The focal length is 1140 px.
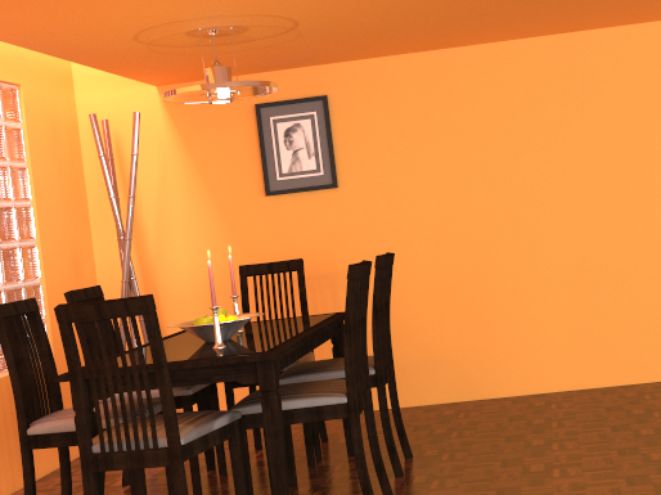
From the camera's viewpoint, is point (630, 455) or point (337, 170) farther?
point (337, 170)

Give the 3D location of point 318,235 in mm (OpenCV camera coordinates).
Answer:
(-57, -58, 5640)

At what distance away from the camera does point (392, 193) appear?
5559 millimetres

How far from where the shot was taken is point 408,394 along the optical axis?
18.3ft

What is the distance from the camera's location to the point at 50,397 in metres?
4.00

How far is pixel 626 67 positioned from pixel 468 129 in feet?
2.66

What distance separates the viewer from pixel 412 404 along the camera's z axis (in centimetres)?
559

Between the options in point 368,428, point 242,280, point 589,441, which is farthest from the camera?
point 242,280

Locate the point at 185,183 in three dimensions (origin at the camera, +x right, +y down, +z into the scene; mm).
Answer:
(-712, -321, 5752)

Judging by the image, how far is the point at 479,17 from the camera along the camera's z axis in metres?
4.67

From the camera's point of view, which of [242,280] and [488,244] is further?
[488,244]

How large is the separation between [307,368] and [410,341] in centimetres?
142

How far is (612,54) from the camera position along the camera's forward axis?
5.33 meters

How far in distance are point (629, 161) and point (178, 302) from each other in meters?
2.33

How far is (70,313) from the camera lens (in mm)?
3185

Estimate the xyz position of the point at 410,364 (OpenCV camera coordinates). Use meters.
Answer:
(0.39, 0.57, 5.58)

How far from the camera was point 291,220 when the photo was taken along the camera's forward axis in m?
5.66

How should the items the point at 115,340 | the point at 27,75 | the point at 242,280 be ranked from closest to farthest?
1. the point at 115,340
2. the point at 242,280
3. the point at 27,75

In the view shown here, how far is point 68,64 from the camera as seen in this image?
5.81 m

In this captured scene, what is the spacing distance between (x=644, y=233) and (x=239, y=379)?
261 cm

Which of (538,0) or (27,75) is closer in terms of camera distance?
(538,0)

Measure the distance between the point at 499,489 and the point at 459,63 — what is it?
7.93ft

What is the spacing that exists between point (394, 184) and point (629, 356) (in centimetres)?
141
